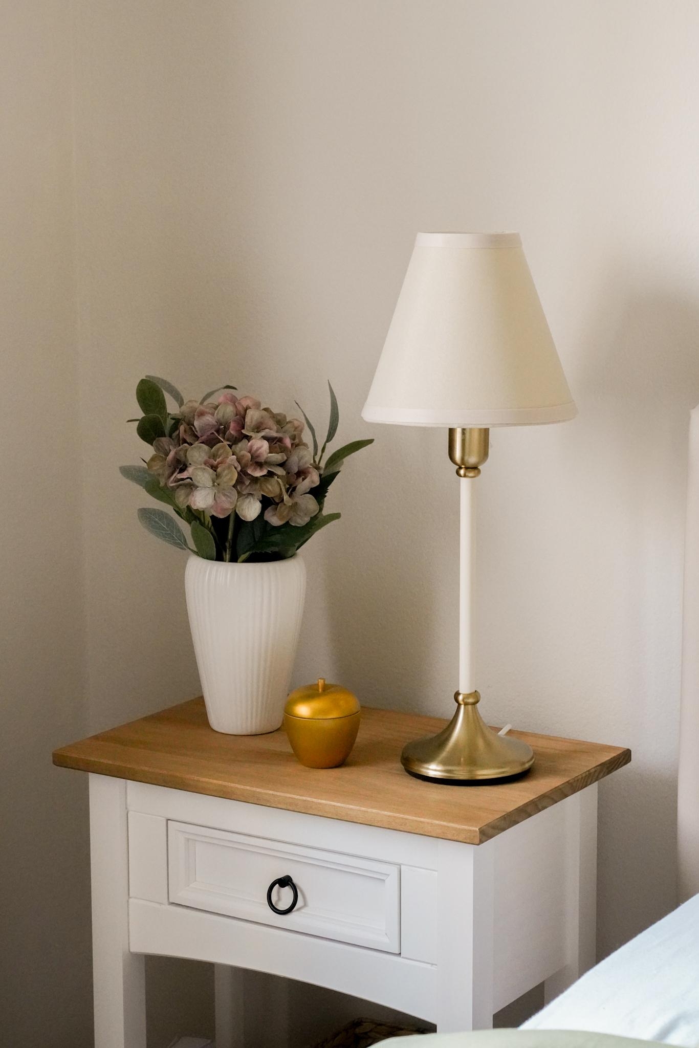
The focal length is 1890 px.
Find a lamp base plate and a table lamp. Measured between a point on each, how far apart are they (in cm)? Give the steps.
Lamp base plate: pixel (466, 751), depth ≈ 178.6 cm
Table lamp: pixel (466, 392), depth ≈ 171.2 cm
Difference across the image ≈ 33.5 cm
Depth difference = 178.6 − 171.2 = 7.4 cm
Straight-line distance = √(difference across the image² + depth difference²) = √(33.5² + 7.4²) = 34.3 cm
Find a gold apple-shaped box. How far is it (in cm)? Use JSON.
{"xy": [322, 723], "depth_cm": 179.5}
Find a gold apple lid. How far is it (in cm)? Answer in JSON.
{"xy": [322, 701], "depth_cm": 180.8}
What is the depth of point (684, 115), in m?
1.846
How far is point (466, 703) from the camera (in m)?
1.805
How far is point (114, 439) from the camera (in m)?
2.255
